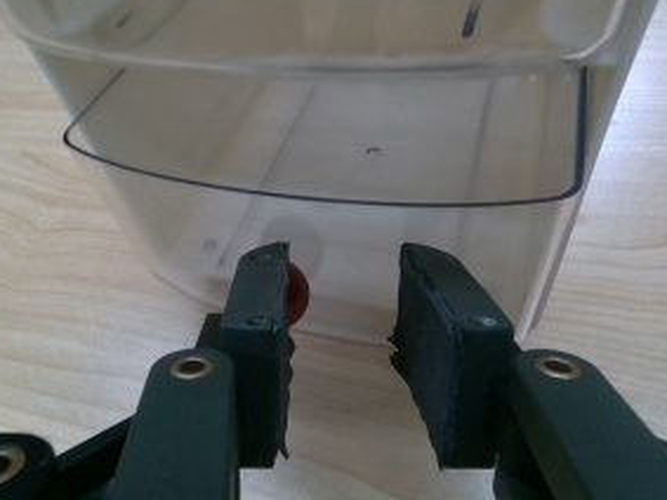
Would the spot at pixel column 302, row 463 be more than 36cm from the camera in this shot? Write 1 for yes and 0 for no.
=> 0
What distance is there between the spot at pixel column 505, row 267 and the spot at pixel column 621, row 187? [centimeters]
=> 6.8cm
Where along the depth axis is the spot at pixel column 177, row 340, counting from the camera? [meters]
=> 0.182m
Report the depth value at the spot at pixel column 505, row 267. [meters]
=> 0.173m
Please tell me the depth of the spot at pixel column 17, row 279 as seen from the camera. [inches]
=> 8.3in
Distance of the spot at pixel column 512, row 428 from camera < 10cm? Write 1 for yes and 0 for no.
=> 1
